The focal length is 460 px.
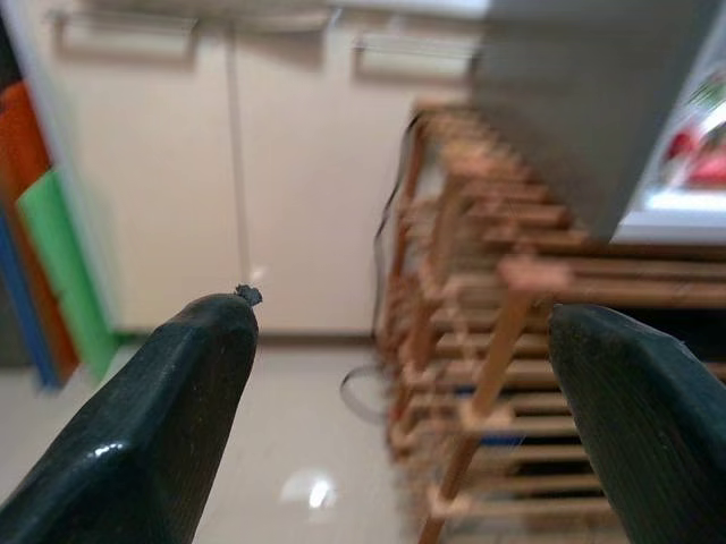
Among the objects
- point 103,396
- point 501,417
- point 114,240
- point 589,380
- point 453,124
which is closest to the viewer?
point 103,396

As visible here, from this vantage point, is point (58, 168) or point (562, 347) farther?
point (58, 168)

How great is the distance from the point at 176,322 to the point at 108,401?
0.018 m

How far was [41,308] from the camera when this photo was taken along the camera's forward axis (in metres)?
0.846

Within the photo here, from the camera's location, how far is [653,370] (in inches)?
2.69

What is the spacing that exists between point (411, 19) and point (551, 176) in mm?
361

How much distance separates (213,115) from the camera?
74.1 centimetres

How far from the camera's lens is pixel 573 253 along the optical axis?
1.381 ft

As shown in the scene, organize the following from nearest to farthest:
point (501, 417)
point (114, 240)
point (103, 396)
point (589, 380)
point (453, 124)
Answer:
point (103, 396), point (589, 380), point (501, 417), point (453, 124), point (114, 240)

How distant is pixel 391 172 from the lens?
32.37 inches

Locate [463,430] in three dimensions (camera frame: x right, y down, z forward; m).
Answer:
(0.103, 0.166, 0.485)

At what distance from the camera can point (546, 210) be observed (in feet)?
1.528

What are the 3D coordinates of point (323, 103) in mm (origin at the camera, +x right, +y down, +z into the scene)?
(-67, -274, 743)

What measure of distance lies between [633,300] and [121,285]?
89.5cm

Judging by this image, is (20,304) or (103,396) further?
(20,304)

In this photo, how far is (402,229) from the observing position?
855 millimetres

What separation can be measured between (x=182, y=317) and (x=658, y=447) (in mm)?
77

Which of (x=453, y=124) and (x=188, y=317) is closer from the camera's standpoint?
(x=188, y=317)

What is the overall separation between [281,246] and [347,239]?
0.420 feet

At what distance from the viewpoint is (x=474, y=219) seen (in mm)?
482

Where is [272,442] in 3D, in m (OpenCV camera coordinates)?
(-0.180, 0.332, 0.901)

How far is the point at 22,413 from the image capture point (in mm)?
899

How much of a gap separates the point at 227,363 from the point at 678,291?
15.93 inches
